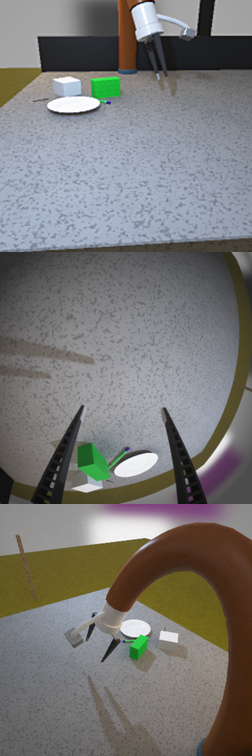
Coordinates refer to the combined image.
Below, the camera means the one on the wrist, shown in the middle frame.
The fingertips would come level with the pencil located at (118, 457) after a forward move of 0.7 cm.
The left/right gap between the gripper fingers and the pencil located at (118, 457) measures 0.8 cm left.
